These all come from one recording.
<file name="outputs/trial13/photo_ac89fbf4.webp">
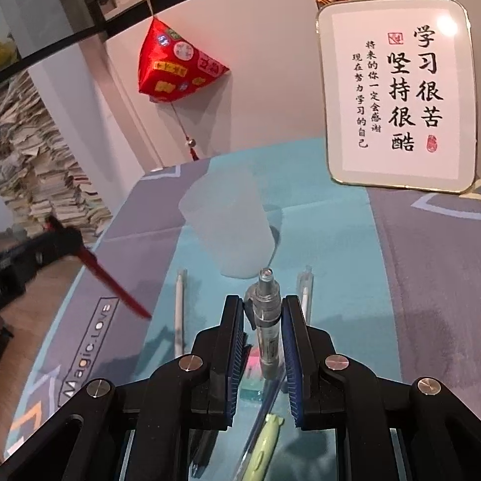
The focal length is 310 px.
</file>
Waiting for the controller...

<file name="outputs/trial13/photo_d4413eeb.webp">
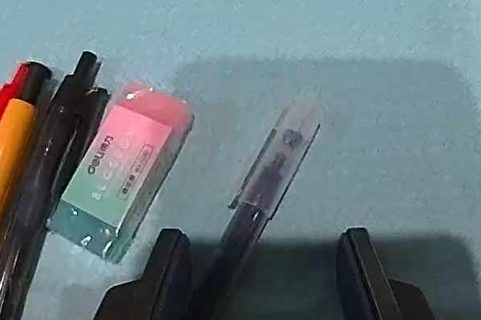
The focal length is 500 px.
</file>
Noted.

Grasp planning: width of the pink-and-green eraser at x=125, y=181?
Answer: ~0.9 inches
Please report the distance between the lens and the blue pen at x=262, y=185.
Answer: ~5.2 inches
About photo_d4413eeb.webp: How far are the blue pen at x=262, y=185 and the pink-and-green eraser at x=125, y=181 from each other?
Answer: ~1.4 inches
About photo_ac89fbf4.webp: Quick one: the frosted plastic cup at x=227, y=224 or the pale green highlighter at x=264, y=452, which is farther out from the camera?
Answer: the frosted plastic cup
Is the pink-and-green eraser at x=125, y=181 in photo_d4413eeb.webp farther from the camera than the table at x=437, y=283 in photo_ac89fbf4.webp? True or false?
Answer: false
